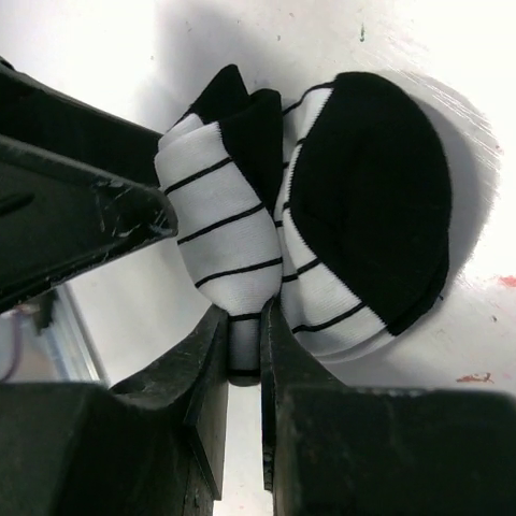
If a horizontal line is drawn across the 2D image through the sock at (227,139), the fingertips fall below it.
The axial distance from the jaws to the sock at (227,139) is 0.028m.
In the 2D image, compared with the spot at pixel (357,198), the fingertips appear lower.
